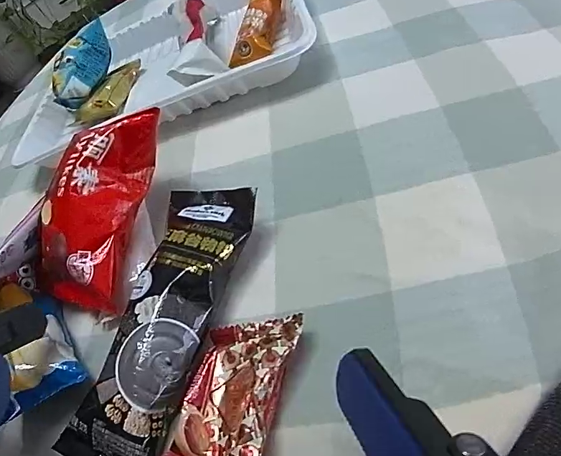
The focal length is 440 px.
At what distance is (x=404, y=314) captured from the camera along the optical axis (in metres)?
0.18

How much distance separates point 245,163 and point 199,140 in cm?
5.0

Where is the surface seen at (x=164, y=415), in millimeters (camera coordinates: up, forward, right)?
(-81, 172, -46)

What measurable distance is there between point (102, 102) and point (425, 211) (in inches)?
11.49

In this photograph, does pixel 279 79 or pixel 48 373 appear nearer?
pixel 48 373

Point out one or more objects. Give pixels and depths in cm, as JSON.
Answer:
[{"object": "black packet", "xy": [169, 338], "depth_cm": 17.9}]

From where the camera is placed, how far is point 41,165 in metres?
0.37

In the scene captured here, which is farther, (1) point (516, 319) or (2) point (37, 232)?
(2) point (37, 232)

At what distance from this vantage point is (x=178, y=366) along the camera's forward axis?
17.8cm

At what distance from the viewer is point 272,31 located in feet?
1.10

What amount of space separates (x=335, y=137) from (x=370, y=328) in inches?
4.80

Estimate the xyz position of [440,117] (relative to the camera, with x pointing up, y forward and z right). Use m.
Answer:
(0.062, 0.238, 0.095)

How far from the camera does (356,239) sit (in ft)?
0.69

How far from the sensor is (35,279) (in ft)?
0.78

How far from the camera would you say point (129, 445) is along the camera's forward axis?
0.522 feet

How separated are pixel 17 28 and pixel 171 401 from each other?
2.45m

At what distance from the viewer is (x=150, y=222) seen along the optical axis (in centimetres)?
25.3

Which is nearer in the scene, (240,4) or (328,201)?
(328,201)
